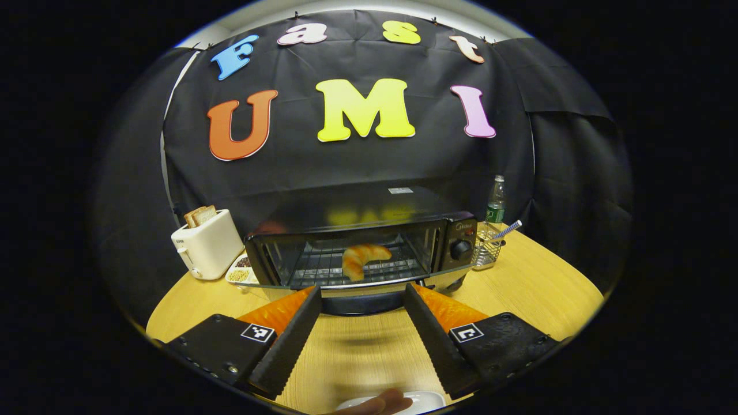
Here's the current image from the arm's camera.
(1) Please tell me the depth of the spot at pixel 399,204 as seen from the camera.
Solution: 0.294 metres
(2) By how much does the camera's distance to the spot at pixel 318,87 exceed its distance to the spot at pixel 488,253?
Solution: 0.167 metres
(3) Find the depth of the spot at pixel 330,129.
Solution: 0.559 metres
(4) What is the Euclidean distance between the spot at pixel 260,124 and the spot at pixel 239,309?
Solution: 0.632 metres
